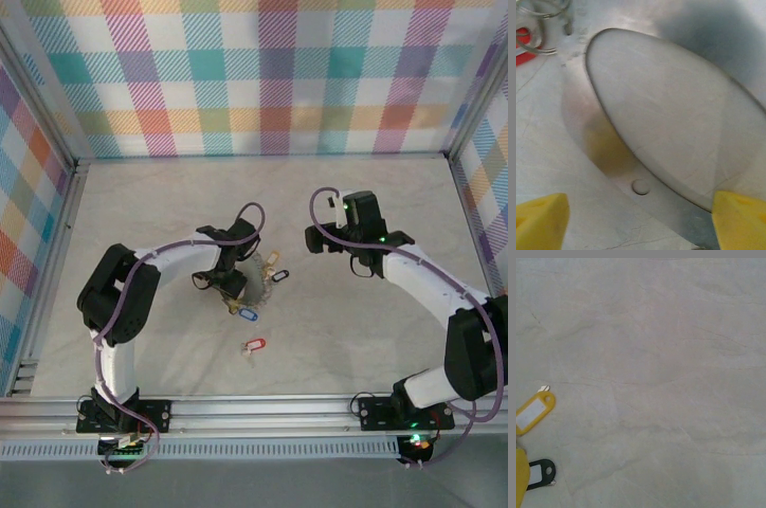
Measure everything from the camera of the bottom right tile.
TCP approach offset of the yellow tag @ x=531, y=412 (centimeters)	13.0
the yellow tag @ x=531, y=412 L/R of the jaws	left
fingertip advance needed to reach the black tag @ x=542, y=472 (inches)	3.6
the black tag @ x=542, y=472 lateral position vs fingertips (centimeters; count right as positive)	-9.8
